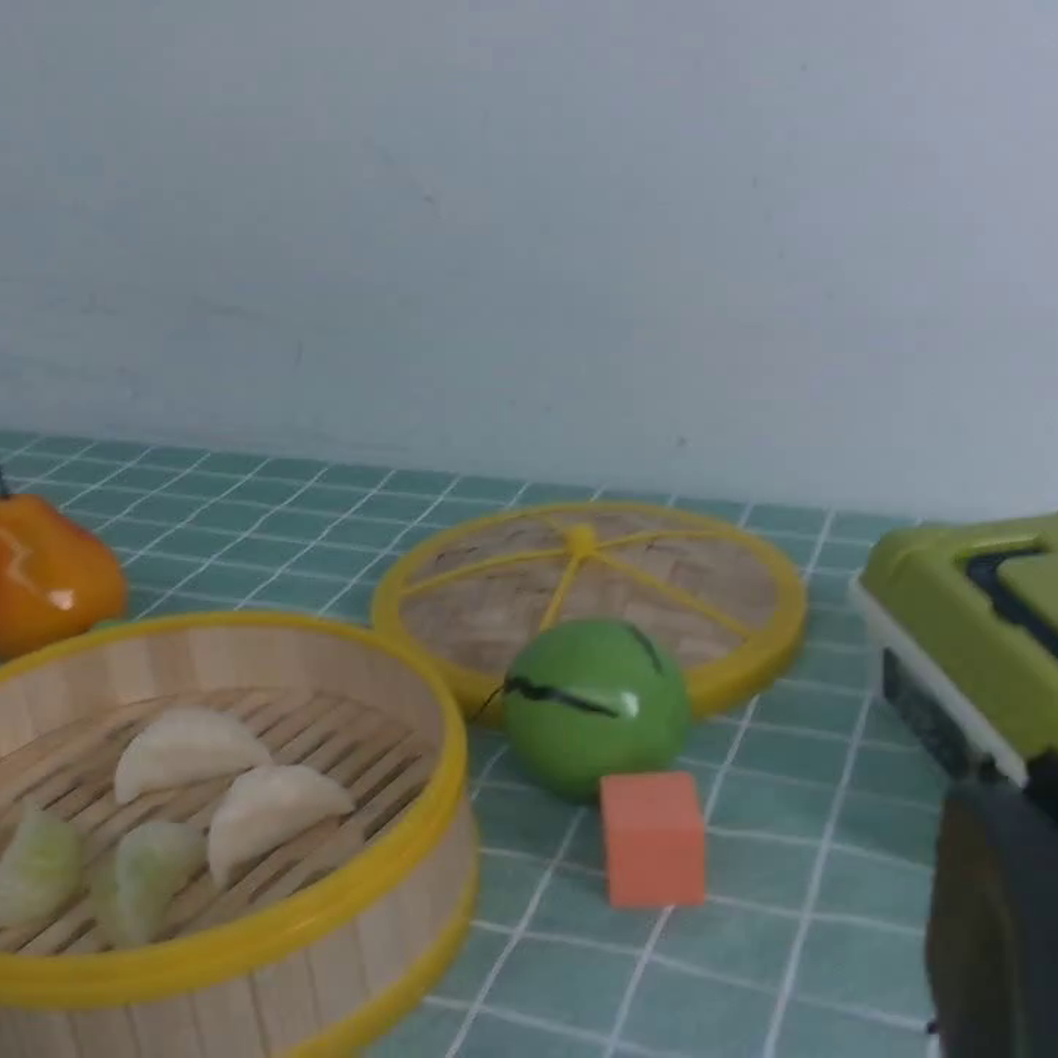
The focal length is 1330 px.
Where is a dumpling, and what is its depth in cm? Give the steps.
Location: (275, 803)
Endpoints: (207, 845), (325, 776)
Size in the image = sqrt((325 - 207)^2 + (845 - 776)^2) = 137 px
Actual size: about 5.1 cm
Distance = focal length * actual size / size in the image = 1330 * 5.1 / 137 = 49.5 cm
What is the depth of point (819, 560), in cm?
75.7
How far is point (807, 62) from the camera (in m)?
0.689
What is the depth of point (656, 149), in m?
0.737
